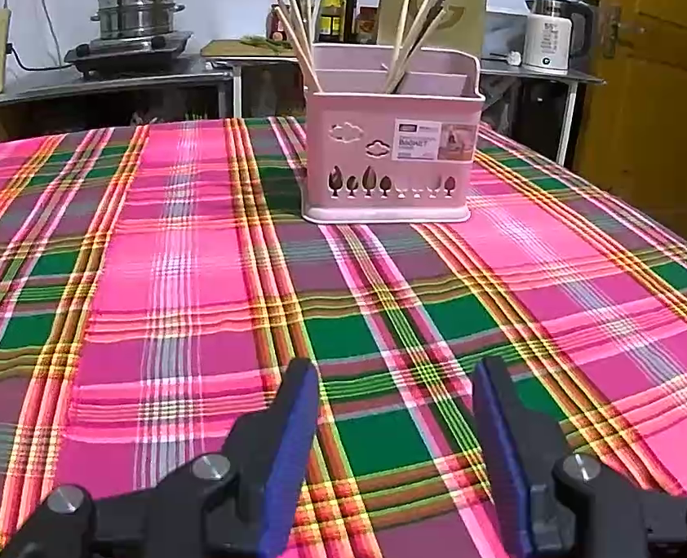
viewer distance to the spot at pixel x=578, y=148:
60 in
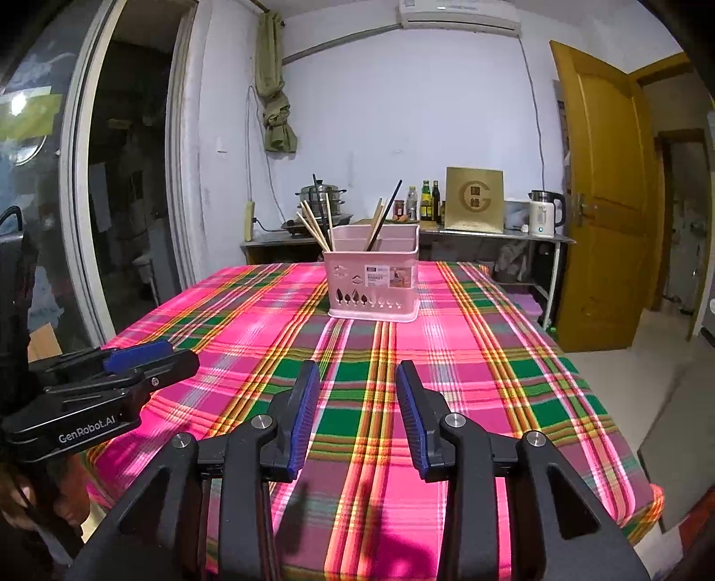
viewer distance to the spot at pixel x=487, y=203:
45 in
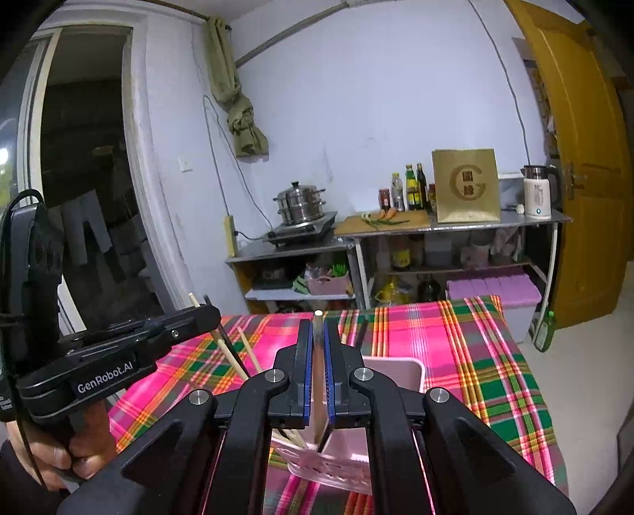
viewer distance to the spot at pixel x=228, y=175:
53 in
